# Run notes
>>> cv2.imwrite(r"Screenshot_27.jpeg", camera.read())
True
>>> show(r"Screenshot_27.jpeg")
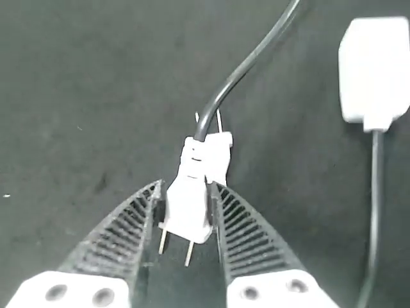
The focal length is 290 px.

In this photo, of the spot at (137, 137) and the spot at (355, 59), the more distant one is the spot at (137, 137).
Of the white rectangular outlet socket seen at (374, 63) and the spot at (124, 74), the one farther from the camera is the spot at (124, 74).
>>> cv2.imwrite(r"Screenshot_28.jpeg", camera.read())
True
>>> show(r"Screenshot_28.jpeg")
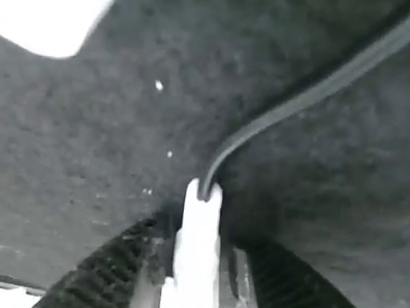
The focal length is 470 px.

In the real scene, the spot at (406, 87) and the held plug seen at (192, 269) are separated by 6.6 cm, point to point.
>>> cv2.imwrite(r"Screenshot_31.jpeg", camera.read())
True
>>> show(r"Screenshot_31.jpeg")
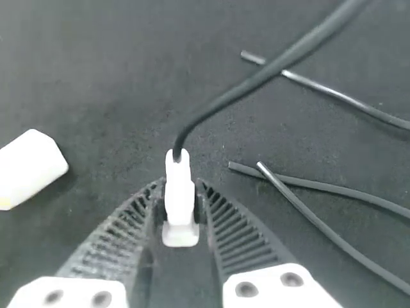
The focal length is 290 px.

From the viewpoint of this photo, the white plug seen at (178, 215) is 12.1 cm away.
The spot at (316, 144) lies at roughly 18.4 cm from the camera.
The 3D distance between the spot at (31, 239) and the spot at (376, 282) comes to 20.3 cm.
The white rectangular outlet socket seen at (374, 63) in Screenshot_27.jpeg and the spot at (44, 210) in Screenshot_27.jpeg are 21.0 cm apart.
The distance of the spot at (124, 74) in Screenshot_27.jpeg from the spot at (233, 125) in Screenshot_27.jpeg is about 8.2 cm.
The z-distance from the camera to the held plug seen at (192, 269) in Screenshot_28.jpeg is 11.4 cm.
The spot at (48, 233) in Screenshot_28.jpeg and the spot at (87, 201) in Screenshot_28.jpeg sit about 3.7 cm from each other.
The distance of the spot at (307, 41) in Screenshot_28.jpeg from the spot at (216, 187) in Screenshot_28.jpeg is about 4.7 cm.
